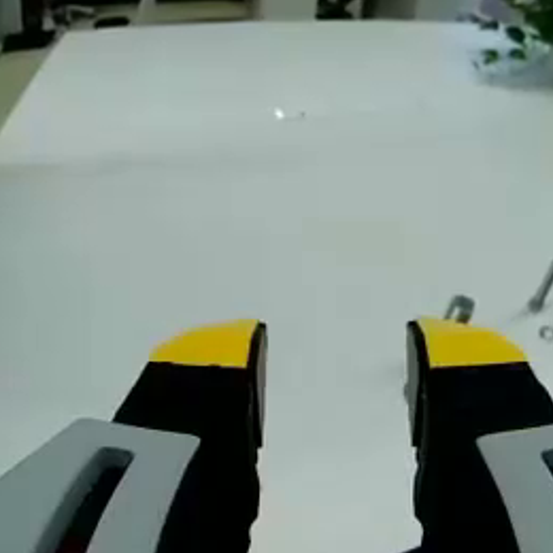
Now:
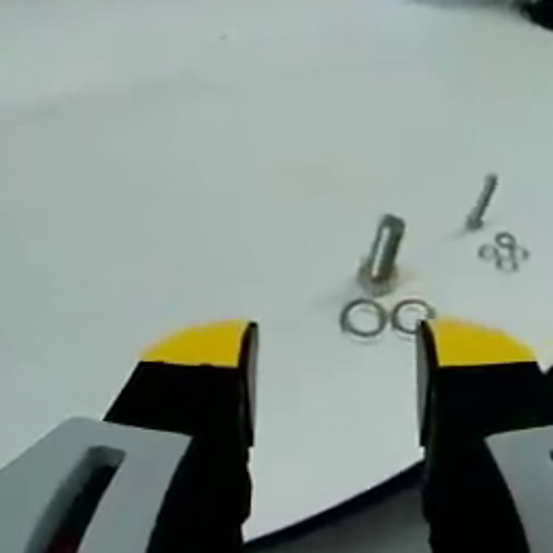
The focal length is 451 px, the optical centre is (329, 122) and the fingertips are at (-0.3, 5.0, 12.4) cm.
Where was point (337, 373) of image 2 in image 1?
[394, 439]
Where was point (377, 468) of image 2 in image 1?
[405, 537]
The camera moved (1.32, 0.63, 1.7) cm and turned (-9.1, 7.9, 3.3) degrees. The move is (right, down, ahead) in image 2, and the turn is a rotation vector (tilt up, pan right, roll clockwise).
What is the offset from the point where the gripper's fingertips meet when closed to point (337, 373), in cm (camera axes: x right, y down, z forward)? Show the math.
Same point in image 1: (394, 439)
Lens distortion: too large to triangulate
Estimated depth ≈ 26.9 cm
Right of the camera ≈ 0.5 cm
Down from the camera ≈ 16.8 cm
From the fingertips = (right, down, depth) - fingertips = (0.5, 16.8, 26.9) - (-0.3, 5.0, 12.4) = (0.8, 11.8, 14.5) cm
Would the fingertips close on that exact spot? no
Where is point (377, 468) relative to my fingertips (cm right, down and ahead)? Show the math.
Same point in image 1: (405, 537)
Lens distortion: too large to triangulate
Estimated depth ≈ 21.3 cm
Right of the camera ≈ 2.9 cm
Down from the camera ≈ 21.0 cm
From the fingertips = (right, down, depth) - fingertips = (2.9, 21.0, 21.3) - (-0.3, 5.0, 12.4) = (3.2, 16.0, 8.9) cm
Would the fingertips close on that exact spot? no
